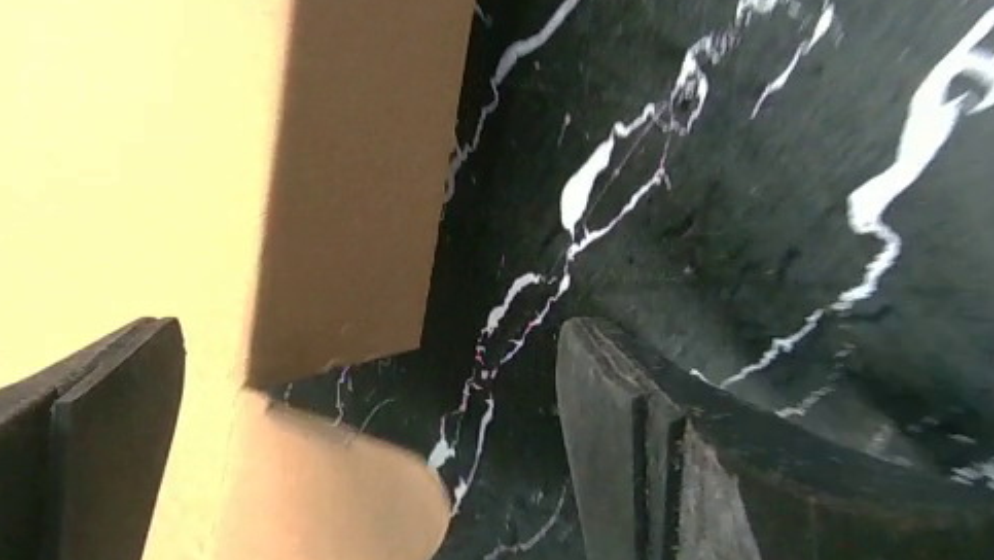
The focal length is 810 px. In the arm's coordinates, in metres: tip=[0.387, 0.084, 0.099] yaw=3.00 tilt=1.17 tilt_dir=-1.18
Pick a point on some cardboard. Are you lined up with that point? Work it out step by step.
Cardboard: pixel (163, 68)
Going straight down, the gripper lands at: (620, 316)
Error right in the picture: about -0.063 m
Error up in the picture: about 0.060 m
Picture right, in the arm's axes = (cos(yaw), sin(yaw)) = (cos(3.00), sin(3.00)) = (-0.990, 0.141)
Picture up, in the arm's axes = (-sin(yaw), cos(yaw)) = (-0.141, -0.990)
Move = error right * picture right + error up * picture up = -0.063 * (-0.990, 0.141) + 0.060 * (-0.141, -0.990) = (0.054, -0.068) m
Target = tip + move = (0.387, 0.084) + (0.054, -0.068) = (0.441, 0.016) m
Length of the move = sqrt(0.054^2 + (-0.068)^2) = 0.087 m
Lined up (within 0.02 m)? 0.087 >= 0.02, so no
